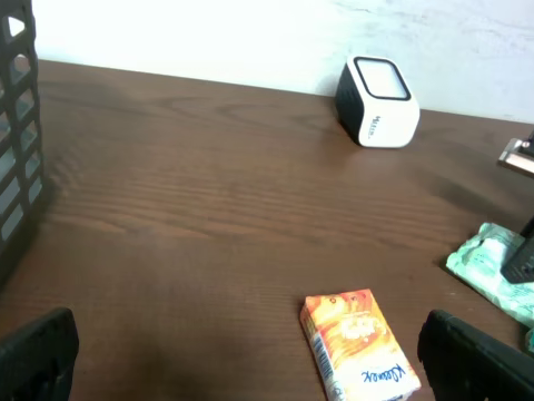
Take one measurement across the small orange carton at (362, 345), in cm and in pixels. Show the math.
Physical size ≈ 5.5 cm
Opposite edges: (317, 361), (393, 335)
Size in the image = sqrt((393 - 317)^2 + (361 - 335)^2) = 80 px
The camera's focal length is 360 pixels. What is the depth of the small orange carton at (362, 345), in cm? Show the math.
Depth = focal length * physical size / size in the image = 360 * 5.5 / 80 = 24.8 cm
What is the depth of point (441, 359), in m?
0.086
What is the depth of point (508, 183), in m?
0.498
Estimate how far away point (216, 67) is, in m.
0.575
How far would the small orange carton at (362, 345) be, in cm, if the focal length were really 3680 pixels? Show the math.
Depth = focal length * physical size / size in the image = 3680 * 5.5 / 80 = 253.0 cm
